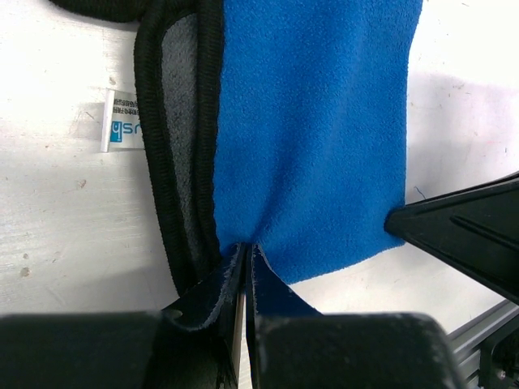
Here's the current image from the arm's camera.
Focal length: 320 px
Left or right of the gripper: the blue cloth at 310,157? right
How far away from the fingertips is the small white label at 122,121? 8 centimetres
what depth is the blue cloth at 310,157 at 16 centimetres
